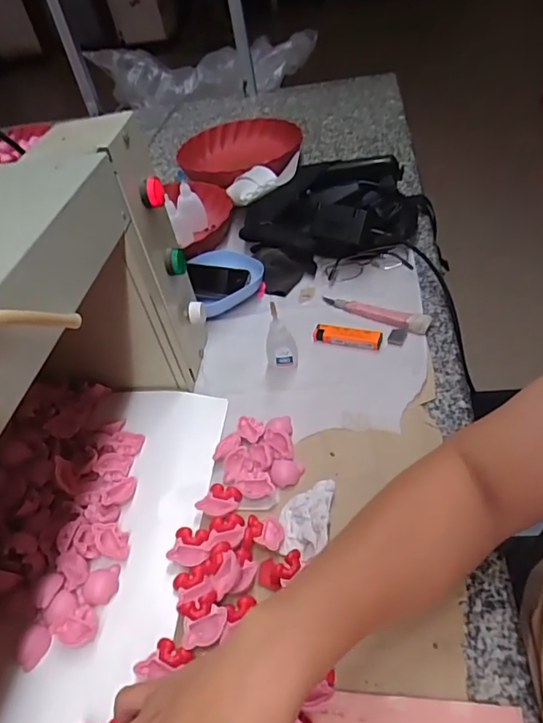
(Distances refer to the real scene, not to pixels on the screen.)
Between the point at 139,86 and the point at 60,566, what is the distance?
152.7 centimetres

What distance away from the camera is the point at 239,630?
11.32 inches

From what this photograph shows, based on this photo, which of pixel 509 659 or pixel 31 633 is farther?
pixel 31 633

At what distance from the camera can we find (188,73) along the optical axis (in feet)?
4.497

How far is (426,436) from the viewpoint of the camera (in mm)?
495

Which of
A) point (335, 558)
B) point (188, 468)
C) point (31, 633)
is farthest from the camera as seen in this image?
point (188, 468)

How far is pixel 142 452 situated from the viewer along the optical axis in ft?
1.681

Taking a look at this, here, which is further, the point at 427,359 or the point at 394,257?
the point at 394,257

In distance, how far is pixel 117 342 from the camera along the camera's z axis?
19.88 inches

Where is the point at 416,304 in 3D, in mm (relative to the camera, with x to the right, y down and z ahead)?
(179, -71, 624)

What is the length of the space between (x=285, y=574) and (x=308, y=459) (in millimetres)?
119

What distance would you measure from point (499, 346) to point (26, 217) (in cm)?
187.0

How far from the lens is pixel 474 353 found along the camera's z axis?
1911mm

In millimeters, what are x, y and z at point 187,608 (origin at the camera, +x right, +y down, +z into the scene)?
(-64, 189, 387)

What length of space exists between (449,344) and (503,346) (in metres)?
1.483

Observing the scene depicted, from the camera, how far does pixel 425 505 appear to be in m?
0.334

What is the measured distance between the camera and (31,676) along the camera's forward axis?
14.96 inches

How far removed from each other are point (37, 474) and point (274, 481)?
0.222 metres

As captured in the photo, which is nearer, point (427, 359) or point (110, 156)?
point (110, 156)

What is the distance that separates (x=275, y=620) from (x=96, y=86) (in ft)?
5.519

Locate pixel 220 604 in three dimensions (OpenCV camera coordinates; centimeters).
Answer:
(-3.9, 19.0, 39.4)

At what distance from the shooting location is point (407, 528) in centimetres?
32.4

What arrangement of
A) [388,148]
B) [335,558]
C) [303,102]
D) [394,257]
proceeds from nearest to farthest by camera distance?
[335,558], [394,257], [388,148], [303,102]
